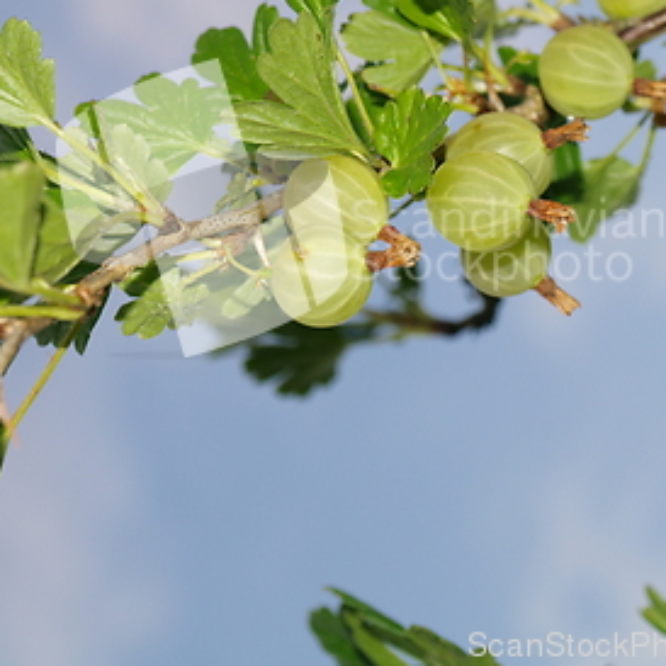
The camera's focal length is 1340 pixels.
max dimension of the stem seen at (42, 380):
1.7 cm
